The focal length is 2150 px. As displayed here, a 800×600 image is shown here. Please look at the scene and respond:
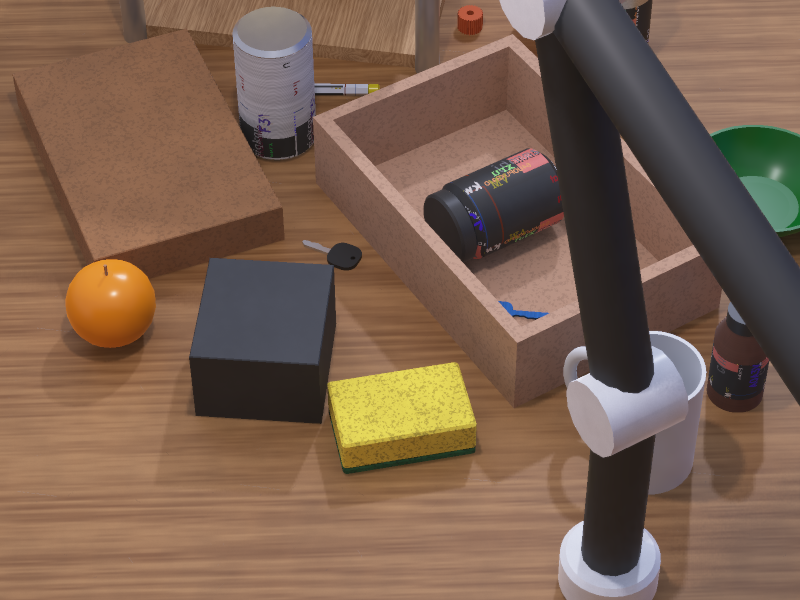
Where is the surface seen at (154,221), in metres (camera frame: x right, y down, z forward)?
(-0.200, -0.064, 1.745)

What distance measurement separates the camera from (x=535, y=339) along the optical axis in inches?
63.50

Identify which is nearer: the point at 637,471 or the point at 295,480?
the point at 637,471

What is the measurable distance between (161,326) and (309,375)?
0.17 metres

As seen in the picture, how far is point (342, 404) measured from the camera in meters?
1.62

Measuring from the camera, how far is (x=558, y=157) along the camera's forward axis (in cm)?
130.4

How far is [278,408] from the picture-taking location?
163.7 cm

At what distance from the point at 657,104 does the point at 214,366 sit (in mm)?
519

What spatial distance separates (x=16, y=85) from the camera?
1.87 meters

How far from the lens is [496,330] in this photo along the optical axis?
64.02 inches

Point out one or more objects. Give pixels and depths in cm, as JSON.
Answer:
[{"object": "key", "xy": [338, 254], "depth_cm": 176.8}, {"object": "jar", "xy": [496, 205], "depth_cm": 172.2}]

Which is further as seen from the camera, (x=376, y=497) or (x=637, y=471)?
(x=376, y=497)

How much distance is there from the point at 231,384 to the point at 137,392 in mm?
91

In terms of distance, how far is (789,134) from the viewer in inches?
71.65

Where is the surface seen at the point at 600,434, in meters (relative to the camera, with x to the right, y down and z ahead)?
(0.129, 0.087, 1.384)

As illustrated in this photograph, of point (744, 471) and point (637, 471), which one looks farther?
point (744, 471)

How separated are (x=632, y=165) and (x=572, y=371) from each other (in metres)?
0.21

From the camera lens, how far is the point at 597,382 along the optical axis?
1376mm
